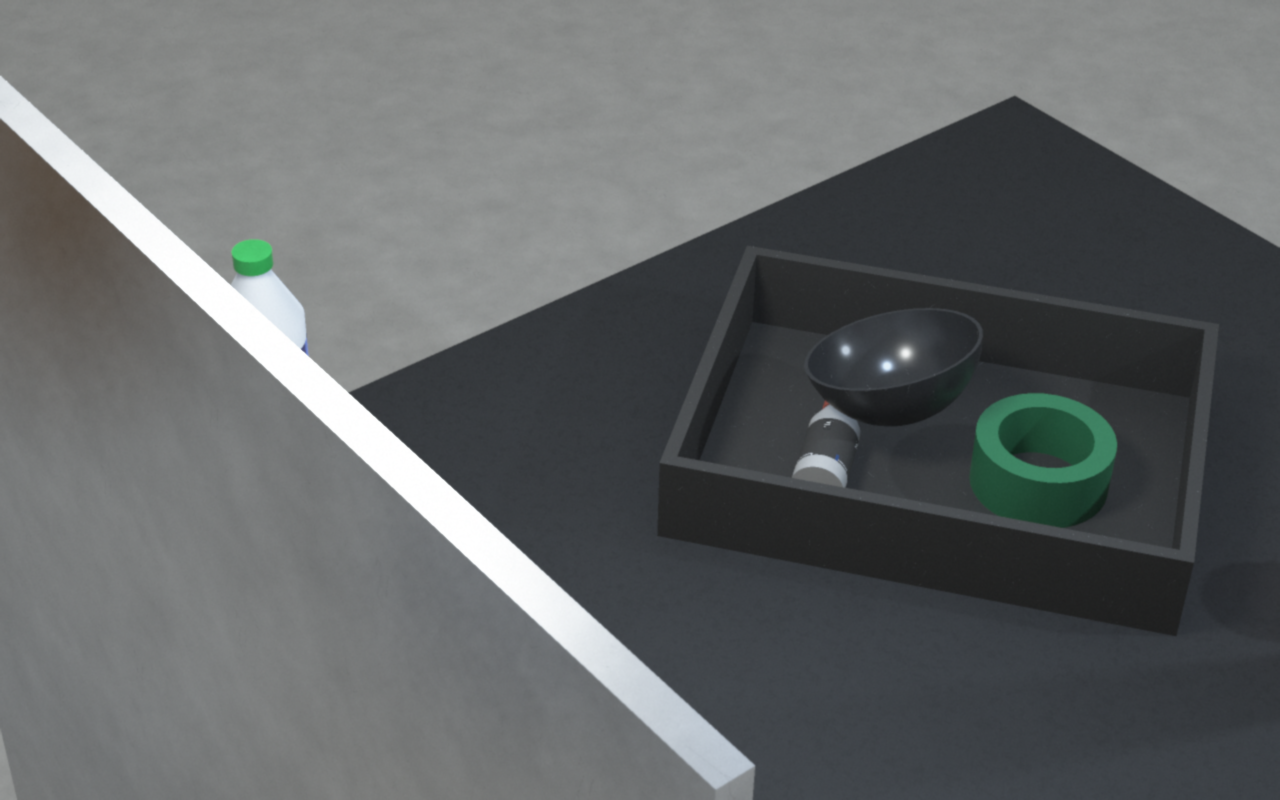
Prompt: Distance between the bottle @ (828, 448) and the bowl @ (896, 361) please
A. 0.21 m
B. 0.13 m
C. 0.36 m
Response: B

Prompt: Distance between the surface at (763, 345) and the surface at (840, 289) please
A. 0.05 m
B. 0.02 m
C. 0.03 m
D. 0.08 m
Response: D

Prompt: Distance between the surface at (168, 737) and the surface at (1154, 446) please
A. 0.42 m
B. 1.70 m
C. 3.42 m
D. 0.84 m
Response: D

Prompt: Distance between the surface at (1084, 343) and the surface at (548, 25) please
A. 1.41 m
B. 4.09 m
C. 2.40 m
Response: C

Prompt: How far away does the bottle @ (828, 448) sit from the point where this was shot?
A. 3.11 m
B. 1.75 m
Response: B

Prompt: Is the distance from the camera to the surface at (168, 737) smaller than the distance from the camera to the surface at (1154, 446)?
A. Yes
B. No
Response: A

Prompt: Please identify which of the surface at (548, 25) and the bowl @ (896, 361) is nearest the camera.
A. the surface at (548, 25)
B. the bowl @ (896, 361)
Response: B

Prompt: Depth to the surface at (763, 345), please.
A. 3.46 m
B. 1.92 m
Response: B

